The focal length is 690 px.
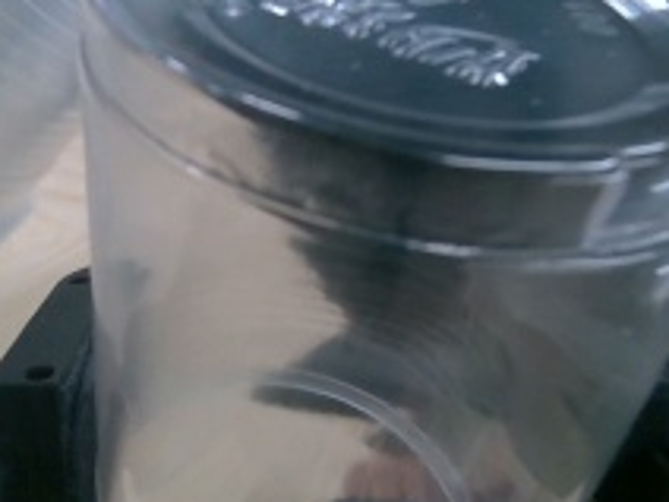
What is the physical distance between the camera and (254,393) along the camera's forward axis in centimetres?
6.4

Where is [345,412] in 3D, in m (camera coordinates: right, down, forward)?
(0.001, 0.015, 0.064)

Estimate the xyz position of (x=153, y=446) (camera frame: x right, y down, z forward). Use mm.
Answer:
(-19, 20, 68)

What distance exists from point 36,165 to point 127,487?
4.36 inches

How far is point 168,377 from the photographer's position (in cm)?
6.5

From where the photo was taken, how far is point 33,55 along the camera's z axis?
12.9cm

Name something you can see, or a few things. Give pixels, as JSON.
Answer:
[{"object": "cup", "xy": [389, 285]}]

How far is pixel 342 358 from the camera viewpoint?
0.062m

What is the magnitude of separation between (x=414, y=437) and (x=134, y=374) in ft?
0.092

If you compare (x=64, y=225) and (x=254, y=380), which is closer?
(x=254, y=380)

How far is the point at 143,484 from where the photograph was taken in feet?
0.230

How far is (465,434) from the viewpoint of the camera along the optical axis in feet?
0.215

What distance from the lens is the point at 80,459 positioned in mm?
72

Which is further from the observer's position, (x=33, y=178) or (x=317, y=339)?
(x=33, y=178)

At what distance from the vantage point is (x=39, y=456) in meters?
0.069

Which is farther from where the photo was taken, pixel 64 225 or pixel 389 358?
pixel 64 225

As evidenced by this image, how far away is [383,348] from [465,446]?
0.013 meters

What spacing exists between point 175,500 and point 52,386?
1.8cm
